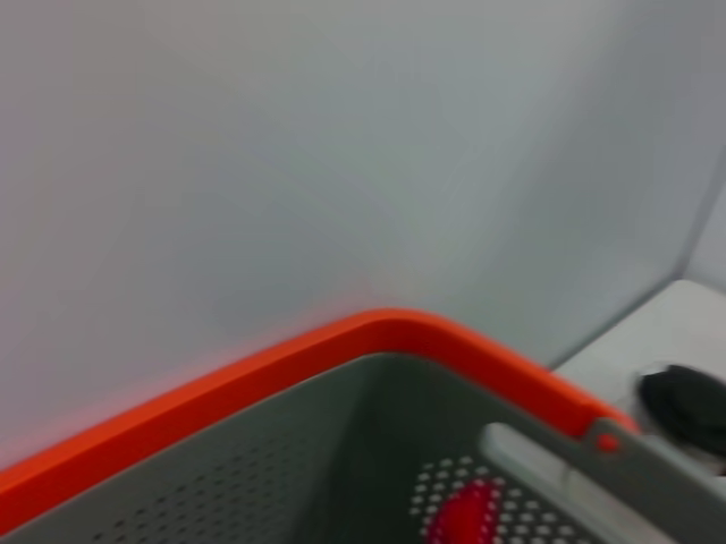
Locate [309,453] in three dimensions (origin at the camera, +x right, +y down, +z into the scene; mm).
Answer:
(-26, 98, 381)

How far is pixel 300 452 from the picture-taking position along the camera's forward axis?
0.374 m

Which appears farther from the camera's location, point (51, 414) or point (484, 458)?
point (484, 458)

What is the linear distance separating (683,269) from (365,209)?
616 millimetres

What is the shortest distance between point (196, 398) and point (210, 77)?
0.135 m

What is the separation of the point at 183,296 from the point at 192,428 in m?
0.064

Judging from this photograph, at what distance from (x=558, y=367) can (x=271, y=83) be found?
47.1 centimetres

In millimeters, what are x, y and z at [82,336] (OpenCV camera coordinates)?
(-100, 22, 255)

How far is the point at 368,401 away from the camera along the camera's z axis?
0.390 metres

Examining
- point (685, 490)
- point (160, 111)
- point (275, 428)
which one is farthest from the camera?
point (275, 428)

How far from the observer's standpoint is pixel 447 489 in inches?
15.60

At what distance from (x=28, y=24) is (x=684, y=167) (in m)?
0.631

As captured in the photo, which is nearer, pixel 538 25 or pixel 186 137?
pixel 186 137

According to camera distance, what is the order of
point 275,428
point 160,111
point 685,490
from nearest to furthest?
1. point 160,111
2. point 685,490
3. point 275,428

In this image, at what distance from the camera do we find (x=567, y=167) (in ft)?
1.591

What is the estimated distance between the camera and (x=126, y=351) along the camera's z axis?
0.273 metres

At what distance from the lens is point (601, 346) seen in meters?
0.684

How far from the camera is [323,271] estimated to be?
338mm

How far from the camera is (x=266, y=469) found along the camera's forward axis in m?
0.359

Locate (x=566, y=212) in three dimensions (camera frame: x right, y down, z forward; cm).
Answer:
(15.7, -4.8, 51.9)

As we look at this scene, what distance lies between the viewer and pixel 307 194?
0.306 metres

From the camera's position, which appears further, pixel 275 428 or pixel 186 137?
pixel 275 428
